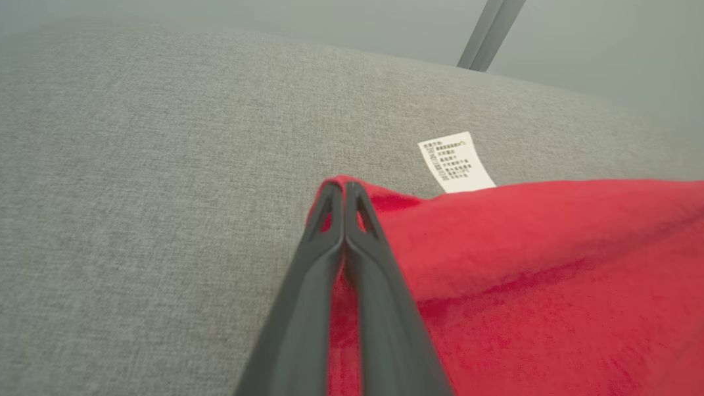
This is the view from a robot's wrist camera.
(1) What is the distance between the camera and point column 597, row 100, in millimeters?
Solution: 384 mm.
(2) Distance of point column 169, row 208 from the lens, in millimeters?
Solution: 157 mm.
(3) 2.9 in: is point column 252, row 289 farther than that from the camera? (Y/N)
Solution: Y.
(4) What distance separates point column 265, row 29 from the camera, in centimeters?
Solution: 57.3 cm.
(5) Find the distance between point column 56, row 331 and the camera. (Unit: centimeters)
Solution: 11.6 cm.
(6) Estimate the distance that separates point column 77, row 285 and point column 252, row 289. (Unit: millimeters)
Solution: 72 mm.
